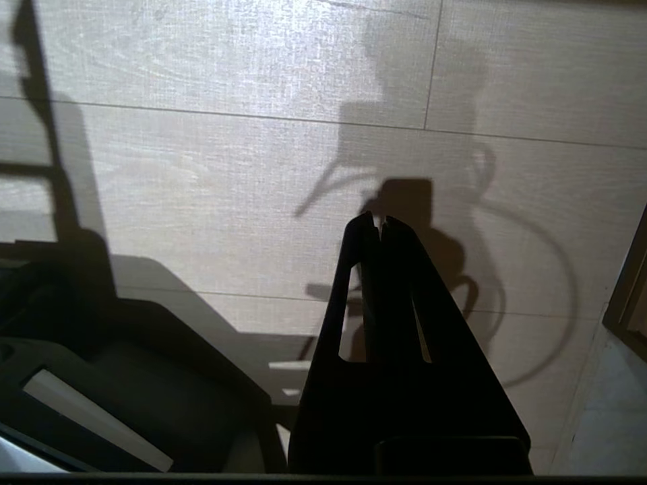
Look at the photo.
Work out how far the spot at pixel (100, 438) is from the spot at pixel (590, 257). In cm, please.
49.0
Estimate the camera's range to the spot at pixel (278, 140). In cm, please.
43.6
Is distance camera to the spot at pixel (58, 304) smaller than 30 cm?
No.
